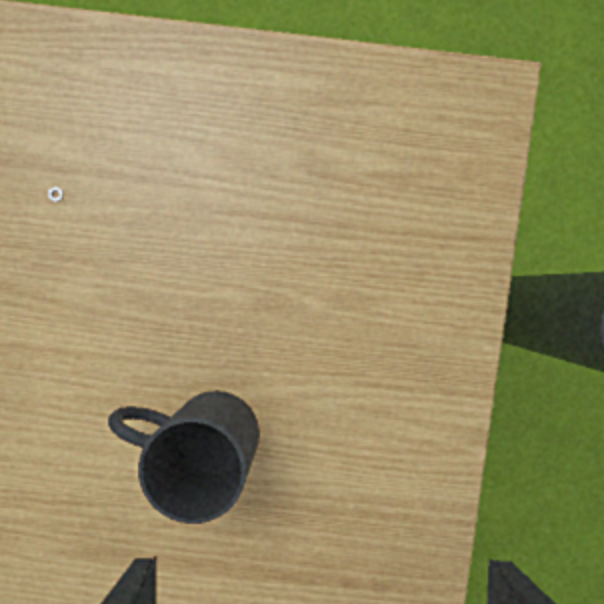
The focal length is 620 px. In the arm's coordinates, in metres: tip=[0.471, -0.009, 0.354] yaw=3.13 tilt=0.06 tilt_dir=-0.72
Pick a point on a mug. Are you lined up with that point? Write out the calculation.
Mug: at (193, 455)
Spot straight below the gripper: (315, 375)
Gap right in the image ≈ -0.097 m
Gap up in the image ≈ -0.066 m
Image right, in the arm's axes = (cos(yaw), sin(yaw)) = (cos(3.13), sin(3.13)) = (-1.000, 0.012)
Image up, in the arm's axes = (-sin(yaw), cos(yaw)) = (-0.012, -1.000)
Move = gap right × image right + gap up × image up = -0.097 × (-1.000, 0.012) + (-0.066) × (-0.012, -1.000) = (0.098, 0.065) m
Goal = tip + move = (0.471, -0.009) + (0.098, 0.065) = (0.569, 0.056) m
Distance to move = √(0.098² + 0.065²) = 0.118 m
Lined up (within 0.02 m)? 0.118 ≥ 0.02, so no
